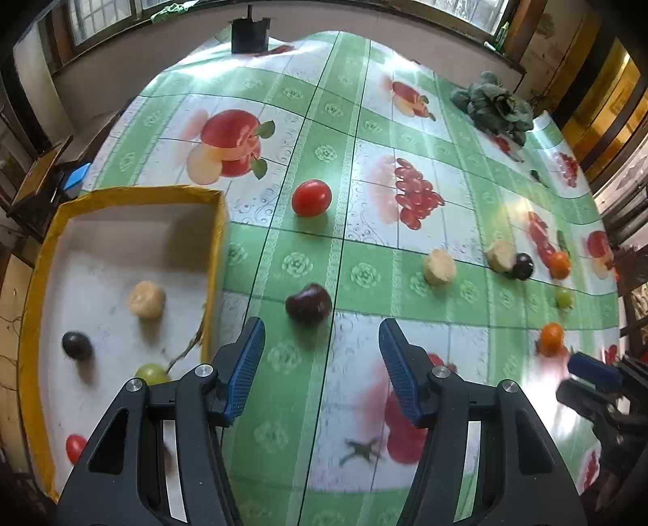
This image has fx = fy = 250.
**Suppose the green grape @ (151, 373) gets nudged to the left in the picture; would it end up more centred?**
no

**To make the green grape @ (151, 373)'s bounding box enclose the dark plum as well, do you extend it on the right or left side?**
right

